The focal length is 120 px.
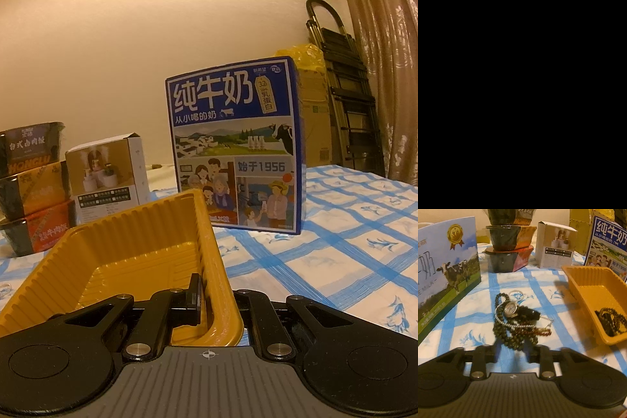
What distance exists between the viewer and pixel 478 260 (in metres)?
0.283

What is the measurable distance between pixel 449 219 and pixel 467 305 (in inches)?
40.00

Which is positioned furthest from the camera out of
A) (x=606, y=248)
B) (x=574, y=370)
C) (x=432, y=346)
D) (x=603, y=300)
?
(x=606, y=248)

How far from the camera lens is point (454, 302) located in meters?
0.251

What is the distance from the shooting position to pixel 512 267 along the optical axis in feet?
1.227

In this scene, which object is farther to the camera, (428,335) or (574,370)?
(428,335)

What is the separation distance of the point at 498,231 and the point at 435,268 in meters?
0.210

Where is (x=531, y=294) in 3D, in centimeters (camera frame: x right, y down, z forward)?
(2.4, -4.8, 30.8)

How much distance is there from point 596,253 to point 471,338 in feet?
1.744

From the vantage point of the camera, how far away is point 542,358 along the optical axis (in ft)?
0.264

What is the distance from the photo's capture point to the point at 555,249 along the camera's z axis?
381mm

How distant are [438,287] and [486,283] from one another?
0.502ft

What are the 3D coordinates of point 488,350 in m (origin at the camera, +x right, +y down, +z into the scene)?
(-0.028, 0.030, 0.092)

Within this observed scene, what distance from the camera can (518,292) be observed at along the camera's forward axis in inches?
12.19

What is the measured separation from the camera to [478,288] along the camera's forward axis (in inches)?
12.12

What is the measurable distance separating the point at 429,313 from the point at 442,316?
0.129ft

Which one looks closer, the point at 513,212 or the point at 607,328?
the point at 607,328

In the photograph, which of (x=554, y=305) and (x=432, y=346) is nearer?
(x=432, y=346)

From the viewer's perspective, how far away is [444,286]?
205 mm

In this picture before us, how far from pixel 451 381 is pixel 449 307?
0.780 feet

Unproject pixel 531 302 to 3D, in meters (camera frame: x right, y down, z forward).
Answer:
(0.023, -0.028, 0.287)

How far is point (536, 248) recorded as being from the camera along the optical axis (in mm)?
453

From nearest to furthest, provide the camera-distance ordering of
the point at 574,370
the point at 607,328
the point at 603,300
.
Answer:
1. the point at 574,370
2. the point at 607,328
3. the point at 603,300
